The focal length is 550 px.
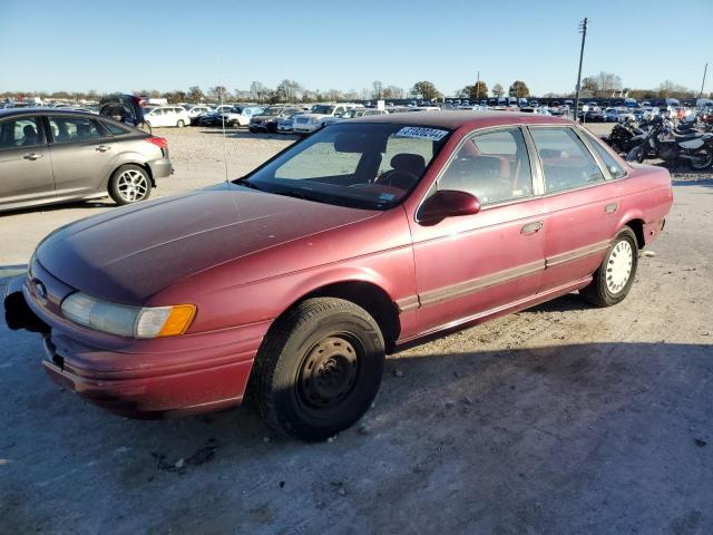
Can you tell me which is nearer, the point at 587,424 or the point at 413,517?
the point at 413,517

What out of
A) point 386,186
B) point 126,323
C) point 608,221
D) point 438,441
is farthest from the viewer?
point 608,221

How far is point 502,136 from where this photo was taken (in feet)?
12.3

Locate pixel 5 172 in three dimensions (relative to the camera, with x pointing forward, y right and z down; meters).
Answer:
(7.26, -4.60, -1.25)

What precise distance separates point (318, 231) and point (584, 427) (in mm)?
1767

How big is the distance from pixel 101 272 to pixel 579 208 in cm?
314

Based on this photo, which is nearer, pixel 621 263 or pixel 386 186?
pixel 386 186

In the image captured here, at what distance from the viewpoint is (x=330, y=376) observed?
2811 mm

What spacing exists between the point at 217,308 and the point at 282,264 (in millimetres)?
361

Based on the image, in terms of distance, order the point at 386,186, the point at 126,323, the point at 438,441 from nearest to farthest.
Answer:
1. the point at 126,323
2. the point at 438,441
3. the point at 386,186

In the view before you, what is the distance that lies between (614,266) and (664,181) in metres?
1.02

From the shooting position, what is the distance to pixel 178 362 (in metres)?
2.31

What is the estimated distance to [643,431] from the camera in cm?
293

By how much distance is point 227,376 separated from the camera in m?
2.44

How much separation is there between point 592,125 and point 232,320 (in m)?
48.4

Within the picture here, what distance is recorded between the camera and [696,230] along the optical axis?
744 centimetres

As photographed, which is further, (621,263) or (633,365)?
(621,263)

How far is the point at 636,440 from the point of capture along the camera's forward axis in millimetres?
2857

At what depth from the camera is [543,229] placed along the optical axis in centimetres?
370

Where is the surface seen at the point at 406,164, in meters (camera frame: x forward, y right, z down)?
(3.46, 0.31, -0.64)

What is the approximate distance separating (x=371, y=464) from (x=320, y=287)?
882 millimetres

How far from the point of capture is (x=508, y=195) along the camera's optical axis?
11.8 feet

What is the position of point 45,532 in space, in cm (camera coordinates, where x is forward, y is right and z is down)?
(221, -124, 105)
